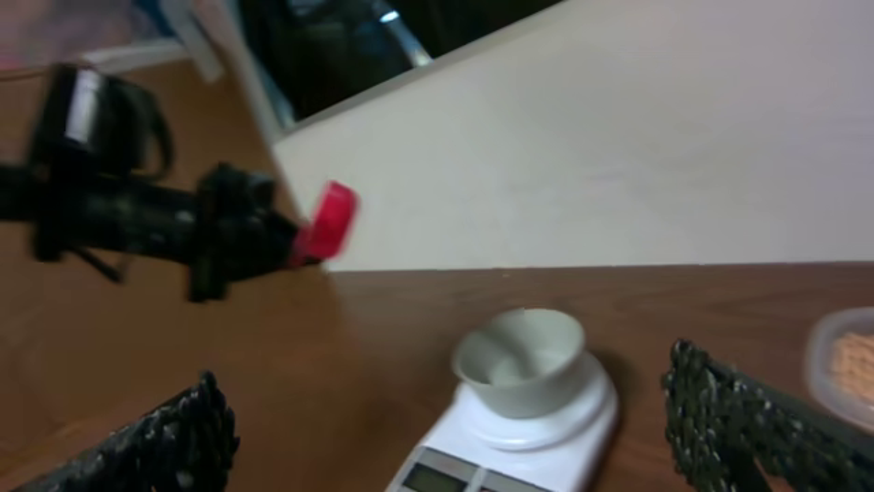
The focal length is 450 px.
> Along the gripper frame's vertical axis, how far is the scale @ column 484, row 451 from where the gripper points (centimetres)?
Down by 25.7 centimetres
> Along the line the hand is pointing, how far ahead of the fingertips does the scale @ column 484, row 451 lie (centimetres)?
20.7 centimetres
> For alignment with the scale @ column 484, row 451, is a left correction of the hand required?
No
